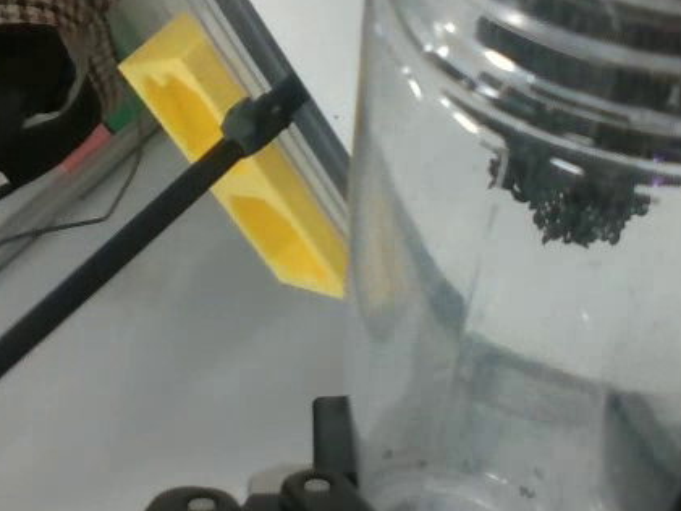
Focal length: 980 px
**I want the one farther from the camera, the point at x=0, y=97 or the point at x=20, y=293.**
the point at x=20, y=293

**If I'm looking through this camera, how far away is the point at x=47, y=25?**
1.21 m

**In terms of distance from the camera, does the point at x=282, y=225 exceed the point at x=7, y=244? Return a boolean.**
false

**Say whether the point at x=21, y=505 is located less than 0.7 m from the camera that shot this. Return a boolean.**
false

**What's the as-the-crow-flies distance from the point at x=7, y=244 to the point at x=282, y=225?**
1.57 m

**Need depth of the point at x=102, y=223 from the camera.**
2.21 m

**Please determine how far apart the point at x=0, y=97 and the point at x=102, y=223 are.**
1.06 m

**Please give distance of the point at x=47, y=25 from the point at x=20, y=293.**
1.07 m

